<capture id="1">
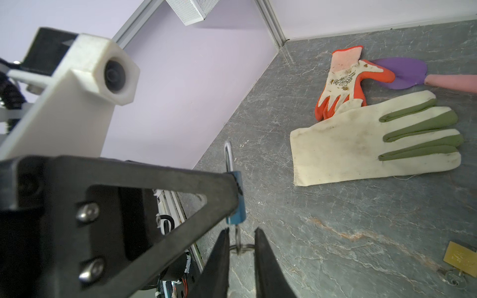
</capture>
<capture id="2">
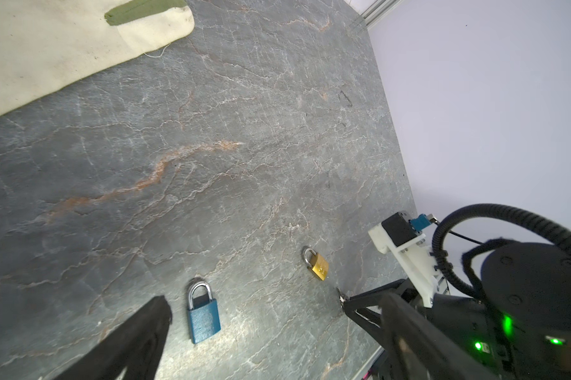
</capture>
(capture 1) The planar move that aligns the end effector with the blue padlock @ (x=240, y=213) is 0.1 centimetres right and 2.0 centimetres up.
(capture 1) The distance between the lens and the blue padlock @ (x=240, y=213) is 8.4 centimetres.
